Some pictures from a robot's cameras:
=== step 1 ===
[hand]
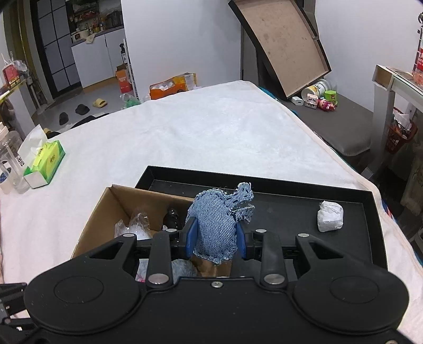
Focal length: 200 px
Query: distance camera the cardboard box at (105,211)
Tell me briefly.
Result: The camera is 21.6 cm from the cardboard box at (105,211).
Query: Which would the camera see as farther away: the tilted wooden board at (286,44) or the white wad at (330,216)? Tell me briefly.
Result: The tilted wooden board.
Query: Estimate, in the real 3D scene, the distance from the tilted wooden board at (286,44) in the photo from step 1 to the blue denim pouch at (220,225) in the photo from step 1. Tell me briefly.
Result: My estimate is 76.1 cm.
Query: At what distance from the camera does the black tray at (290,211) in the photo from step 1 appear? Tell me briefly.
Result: Roughly 30.2 cm from the viewpoint.
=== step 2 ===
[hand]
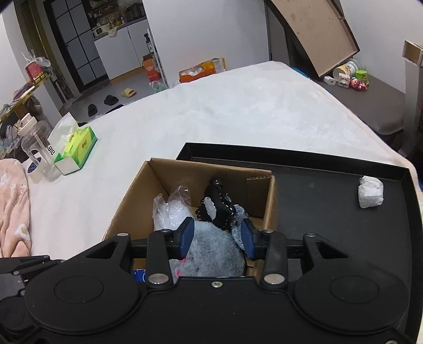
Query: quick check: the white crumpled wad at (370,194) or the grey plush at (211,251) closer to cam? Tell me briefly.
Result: The closer one is the grey plush.
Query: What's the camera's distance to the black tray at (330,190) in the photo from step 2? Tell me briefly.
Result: Roughly 27.0 cm from the viewpoint.
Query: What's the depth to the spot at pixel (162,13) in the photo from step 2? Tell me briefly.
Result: Depth: 102.0 cm.
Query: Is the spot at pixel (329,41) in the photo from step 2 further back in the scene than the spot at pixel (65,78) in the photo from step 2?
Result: Nope.
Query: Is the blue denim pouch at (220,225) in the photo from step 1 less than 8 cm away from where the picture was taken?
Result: Nope.
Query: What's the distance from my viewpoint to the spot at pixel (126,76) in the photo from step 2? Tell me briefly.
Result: The camera is 224.4 cm from the spot at pixel (126,76) in the photo from step 2.
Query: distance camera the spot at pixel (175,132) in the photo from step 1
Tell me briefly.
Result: Roughly 48.4 cm from the viewpoint.
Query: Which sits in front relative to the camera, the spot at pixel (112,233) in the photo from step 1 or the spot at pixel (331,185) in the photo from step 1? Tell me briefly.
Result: The spot at pixel (112,233) in the photo from step 1 is closer.
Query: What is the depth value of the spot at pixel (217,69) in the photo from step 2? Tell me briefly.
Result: Looks like 136.2 cm.
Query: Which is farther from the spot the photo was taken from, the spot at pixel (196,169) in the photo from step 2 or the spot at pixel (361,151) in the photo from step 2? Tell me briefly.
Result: Probably the spot at pixel (361,151) in the photo from step 2.
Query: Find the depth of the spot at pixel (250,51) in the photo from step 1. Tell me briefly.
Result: It's about 137.2 cm away.
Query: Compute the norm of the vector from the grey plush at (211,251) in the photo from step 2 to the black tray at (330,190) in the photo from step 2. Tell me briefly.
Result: It comes to 21.0 cm.
